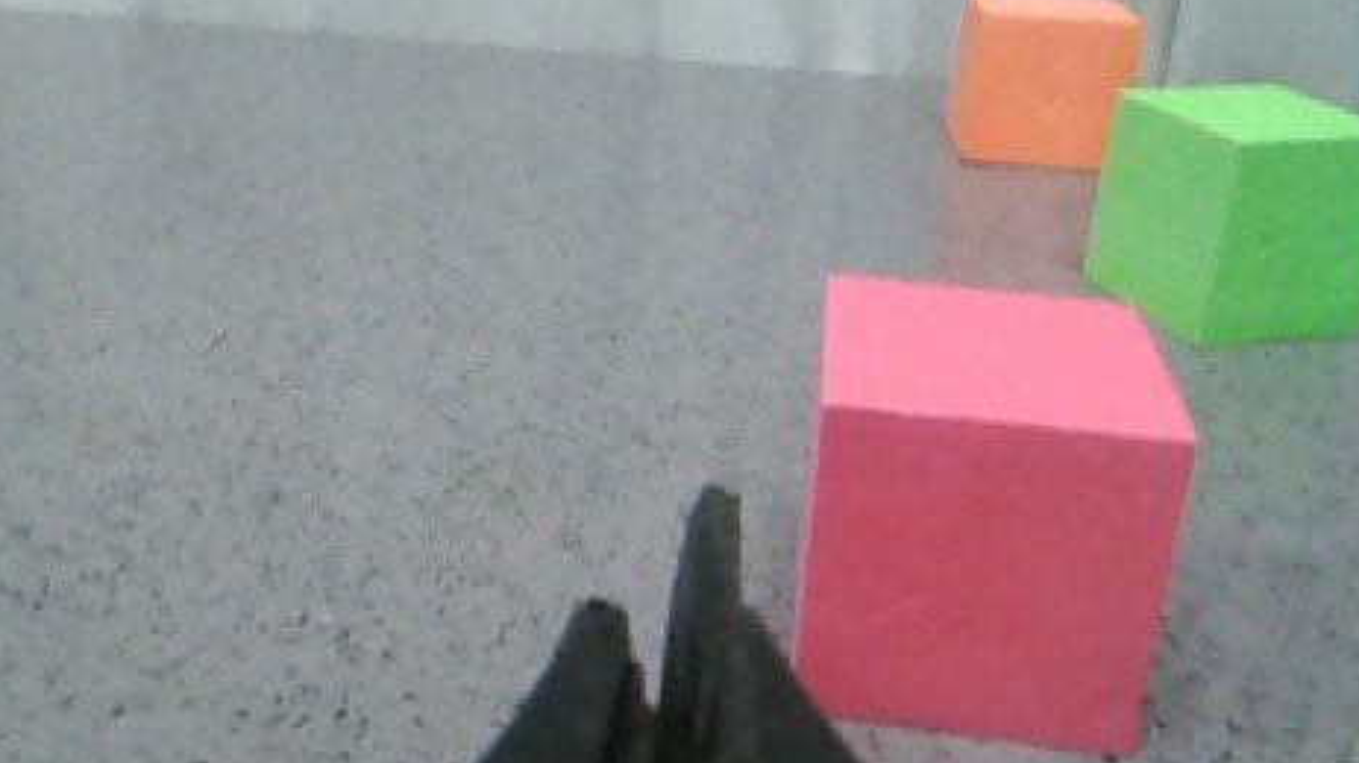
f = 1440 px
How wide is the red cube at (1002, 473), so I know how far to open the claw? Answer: 5.9 cm
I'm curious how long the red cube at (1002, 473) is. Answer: 8.4 cm
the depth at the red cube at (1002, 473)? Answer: 23.5 cm
